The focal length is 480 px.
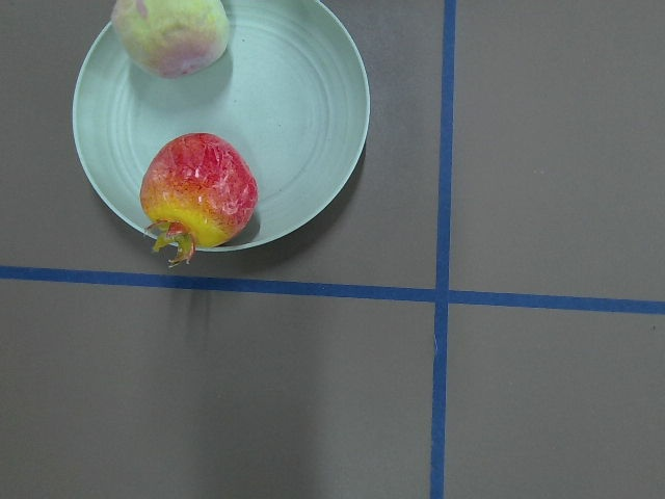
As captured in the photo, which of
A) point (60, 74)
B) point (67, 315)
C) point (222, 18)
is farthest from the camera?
point (60, 74)

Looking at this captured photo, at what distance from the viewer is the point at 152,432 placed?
365 mm

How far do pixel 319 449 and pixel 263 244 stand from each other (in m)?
0.162

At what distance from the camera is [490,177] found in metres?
0.387

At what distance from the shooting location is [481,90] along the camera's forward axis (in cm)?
39.6

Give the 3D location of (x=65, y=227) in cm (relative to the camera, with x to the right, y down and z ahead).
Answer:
(-21.5, -1.7, 38.6)

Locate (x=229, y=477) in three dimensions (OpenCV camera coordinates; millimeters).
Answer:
(-78, 173, 360)

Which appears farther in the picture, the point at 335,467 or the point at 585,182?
the point at 585,182

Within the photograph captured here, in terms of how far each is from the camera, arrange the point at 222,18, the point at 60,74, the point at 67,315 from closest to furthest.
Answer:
the point at 222,18 → the point at 67,315 → the point at 60,74

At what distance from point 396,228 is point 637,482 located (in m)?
0.262

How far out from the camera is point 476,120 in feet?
1.289

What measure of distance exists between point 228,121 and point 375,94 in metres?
0.123

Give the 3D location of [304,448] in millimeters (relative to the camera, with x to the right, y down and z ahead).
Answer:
(-21, 152, 362)

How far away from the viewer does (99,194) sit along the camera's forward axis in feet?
1.275

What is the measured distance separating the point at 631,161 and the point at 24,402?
20.33 inches

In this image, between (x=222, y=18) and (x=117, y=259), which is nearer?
(x=222, y=18)

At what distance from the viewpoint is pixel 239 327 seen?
0.374 meters

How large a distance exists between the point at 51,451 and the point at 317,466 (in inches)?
8.00

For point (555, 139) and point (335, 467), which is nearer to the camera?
point (335, 467)

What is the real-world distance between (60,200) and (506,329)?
0.370 m

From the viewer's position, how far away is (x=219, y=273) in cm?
38.0

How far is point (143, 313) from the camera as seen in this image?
37.7 centimetres

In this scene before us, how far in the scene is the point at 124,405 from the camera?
36.8 centimetres
